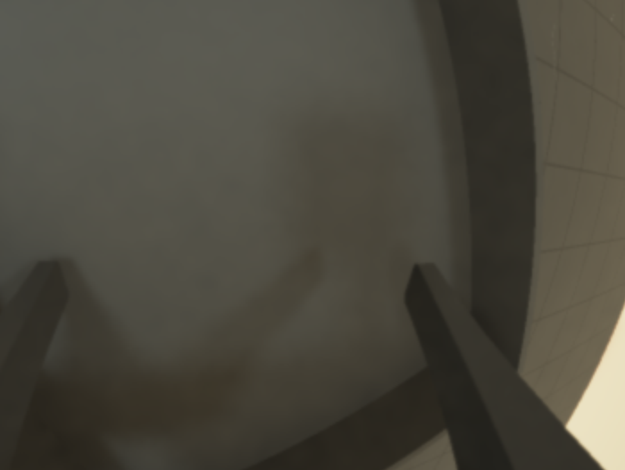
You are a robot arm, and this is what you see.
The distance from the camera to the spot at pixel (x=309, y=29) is 0.10 meters.
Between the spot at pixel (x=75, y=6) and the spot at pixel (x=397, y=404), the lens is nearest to the spot at pixel (x=75, y=6).
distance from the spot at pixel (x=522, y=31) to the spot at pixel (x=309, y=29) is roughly 0.06 meters
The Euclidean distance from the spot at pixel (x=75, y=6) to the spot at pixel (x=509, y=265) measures 0.16 meters.
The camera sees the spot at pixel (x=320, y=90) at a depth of 0.11 meters.
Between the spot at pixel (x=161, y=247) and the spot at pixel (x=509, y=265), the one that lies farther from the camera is the spot at pixel (x=509, y=265).
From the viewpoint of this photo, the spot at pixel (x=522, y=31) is 0.10 meters away.
